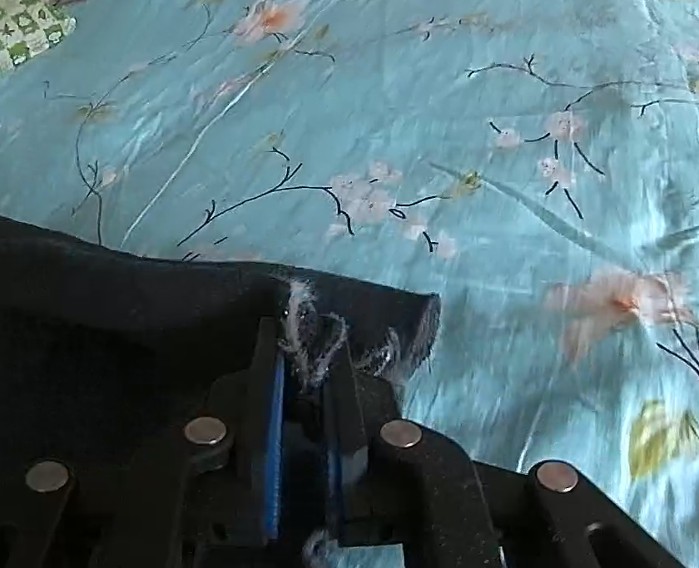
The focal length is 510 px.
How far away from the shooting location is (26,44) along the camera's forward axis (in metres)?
0.669

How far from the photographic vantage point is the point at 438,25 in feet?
1.420

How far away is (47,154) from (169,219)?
248 mm

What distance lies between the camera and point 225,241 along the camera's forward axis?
0.265 meters

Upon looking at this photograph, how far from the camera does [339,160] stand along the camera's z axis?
30.9 centimetres

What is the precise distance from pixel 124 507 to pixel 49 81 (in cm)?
70.8

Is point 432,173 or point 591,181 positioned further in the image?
point 432,173

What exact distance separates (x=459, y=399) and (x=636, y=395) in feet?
0.202

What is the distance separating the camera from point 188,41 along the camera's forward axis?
0.562 meters

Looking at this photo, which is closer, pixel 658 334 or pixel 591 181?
pixel 658 334

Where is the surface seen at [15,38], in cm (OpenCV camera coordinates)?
(-56.2, -39.7, 65.4)

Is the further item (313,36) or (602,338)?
(313,36)

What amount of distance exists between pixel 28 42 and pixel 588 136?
0.855 metres

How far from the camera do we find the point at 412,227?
0.249 m

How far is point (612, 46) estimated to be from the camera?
0.345 metres

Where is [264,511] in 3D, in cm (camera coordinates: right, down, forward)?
(-1.2, 3.4, 7.0)

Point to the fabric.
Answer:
(52, 317)

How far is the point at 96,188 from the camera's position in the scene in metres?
0.369
